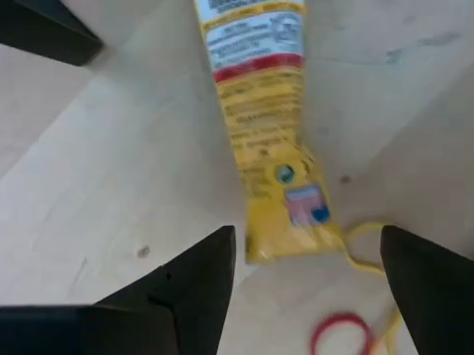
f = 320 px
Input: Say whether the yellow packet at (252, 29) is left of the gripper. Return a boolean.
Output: True
